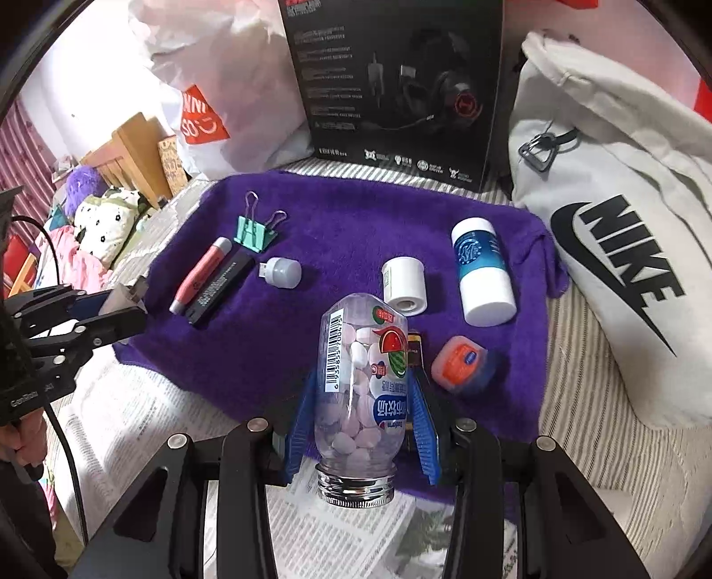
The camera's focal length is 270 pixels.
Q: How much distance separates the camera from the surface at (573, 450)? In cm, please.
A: It's about 12.8 cm away.
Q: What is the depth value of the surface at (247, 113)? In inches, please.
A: 9.1 in, roughly.
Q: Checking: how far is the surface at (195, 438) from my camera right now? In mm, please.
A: Its depth is about 163 mm.
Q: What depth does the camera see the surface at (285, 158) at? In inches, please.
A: Approximately 12.4 in.
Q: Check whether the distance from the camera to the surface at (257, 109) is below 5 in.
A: no
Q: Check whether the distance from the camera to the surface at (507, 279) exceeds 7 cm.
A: yes
